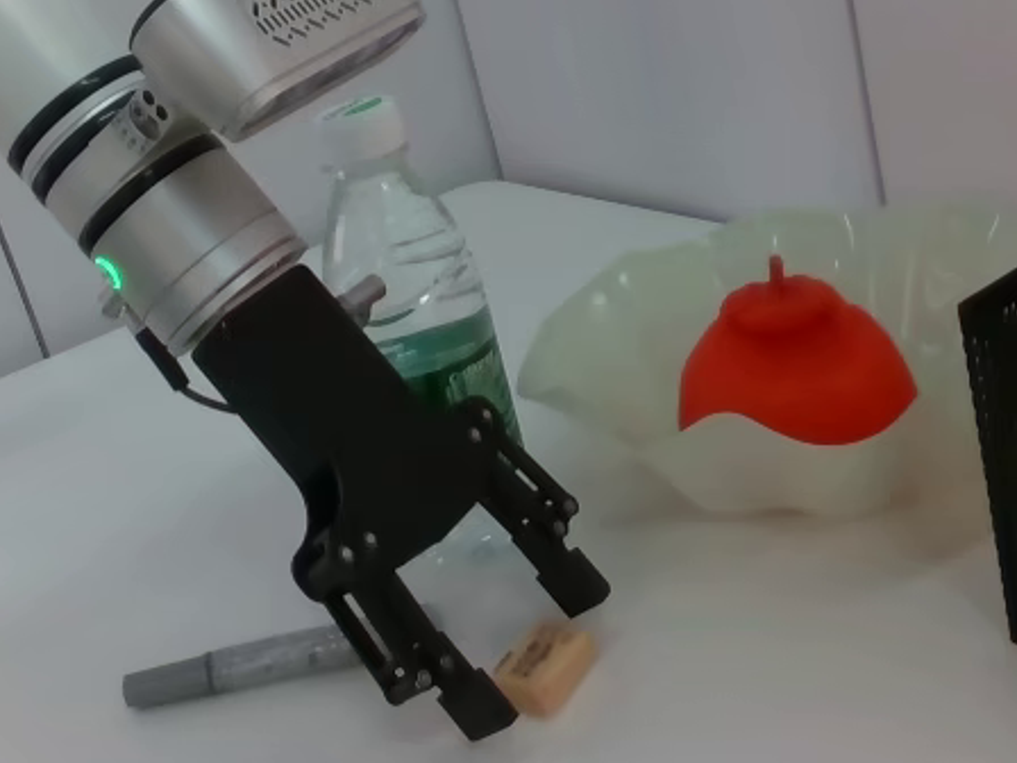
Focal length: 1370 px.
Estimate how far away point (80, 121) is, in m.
0.42
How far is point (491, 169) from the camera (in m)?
1.06
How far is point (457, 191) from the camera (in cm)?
102.2
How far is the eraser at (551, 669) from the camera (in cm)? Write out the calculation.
Actual size ≈ 2.1 cm
Edge pixels: (525, 643), (573, 691)
Apparent size = √((573 - 525)² + (691 - 643)²) = 68 px
Distance = focal length × actual size / apparent size = 1370 × 2.1 / 68 = 42.3 cm
